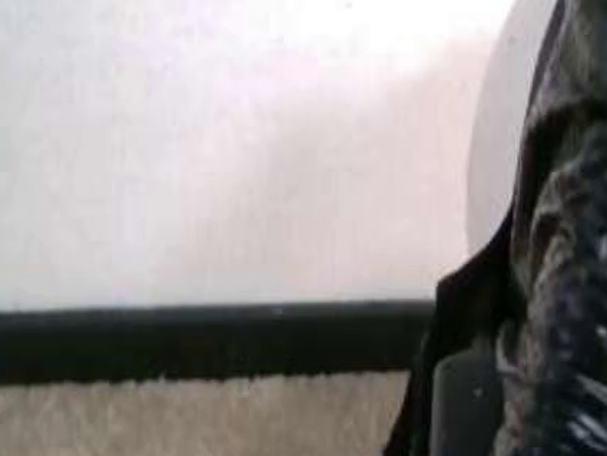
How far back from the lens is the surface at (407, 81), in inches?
17.7 inches
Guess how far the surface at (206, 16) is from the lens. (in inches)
16.9 inches
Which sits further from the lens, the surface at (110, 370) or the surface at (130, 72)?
The surface at (110, 370)
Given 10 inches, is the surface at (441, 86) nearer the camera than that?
No
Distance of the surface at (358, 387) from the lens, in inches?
21.6 inches
